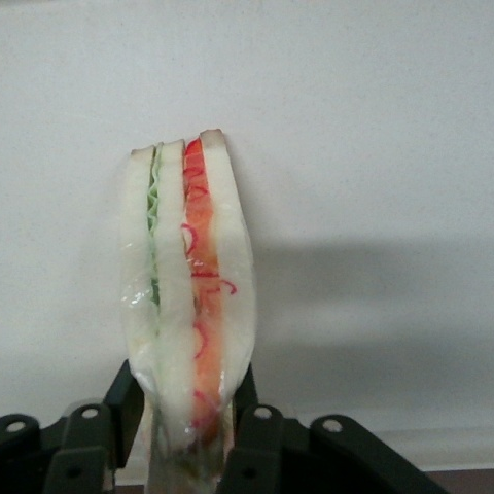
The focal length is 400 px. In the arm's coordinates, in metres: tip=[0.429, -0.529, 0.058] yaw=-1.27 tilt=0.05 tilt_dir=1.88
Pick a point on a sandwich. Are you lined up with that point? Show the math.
Sandwich: at (187, 298)
Going straight down, the gripper lands at: (189, 380)
Gap right in the picture: about 0.002 m
Gap up in the picture: about 0.039 m
Picture right, in the arm's axes = (cos(yaw), sin(yaw)) = (cos(-1.27), sin(-1.27)) = (0.296, -0.955)
Picture up, in the arm's axes = (-sin(yaw), cos(yaw)) = (0.955, 0.296)
Move = gap right * picture right + gap up * picture up = 0.002 * (0.296, -0.955) + 0.039 * (0.955, 0.296) = (0.038, 0.010) m
Target = tip + move = (0.429, -0.529) + (0.038, 0.010) = (0.467, -0.519) m
Distance to move = sqrt(0.038^2 + 0.010^2) = 0.039 m
Lined up (within 0.02 m)? 0.039 >= 0.02, so no
